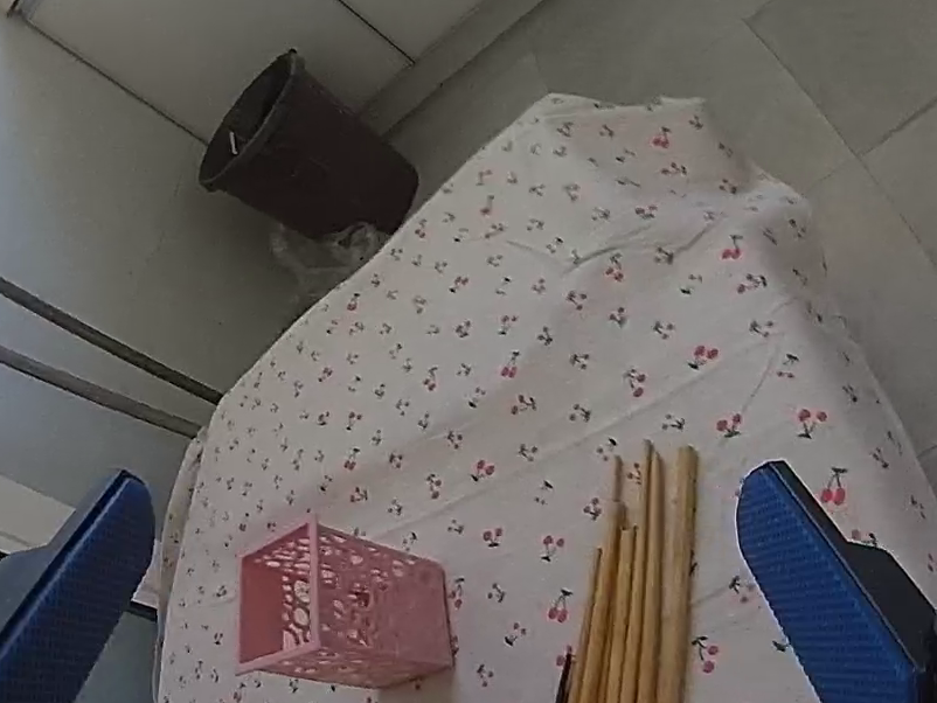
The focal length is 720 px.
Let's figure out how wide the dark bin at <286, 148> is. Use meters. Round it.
0.21 meters.
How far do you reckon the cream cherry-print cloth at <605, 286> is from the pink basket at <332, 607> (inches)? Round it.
9 inches.
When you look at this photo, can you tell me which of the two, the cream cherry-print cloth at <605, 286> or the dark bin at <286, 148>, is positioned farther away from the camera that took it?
The dark bin.
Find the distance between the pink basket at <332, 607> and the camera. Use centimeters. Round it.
33 centimeters.
